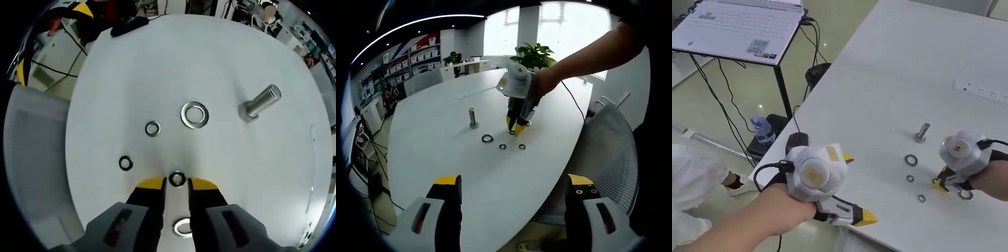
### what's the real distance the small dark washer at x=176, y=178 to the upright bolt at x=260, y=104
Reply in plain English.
Estimated: 13.0 centimetres.

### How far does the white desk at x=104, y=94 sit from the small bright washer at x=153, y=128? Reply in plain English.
approx 10.1 centimetres

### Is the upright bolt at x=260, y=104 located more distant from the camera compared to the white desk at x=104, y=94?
No

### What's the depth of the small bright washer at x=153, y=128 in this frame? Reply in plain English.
The depth is 13.8 centimetres.

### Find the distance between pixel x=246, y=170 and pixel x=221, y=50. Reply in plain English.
Somewhere around 22.2 centimetres.

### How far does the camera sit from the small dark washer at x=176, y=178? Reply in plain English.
About 12.0 centimetres.

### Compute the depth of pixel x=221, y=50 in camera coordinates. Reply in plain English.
That's 17.7 centimetres.

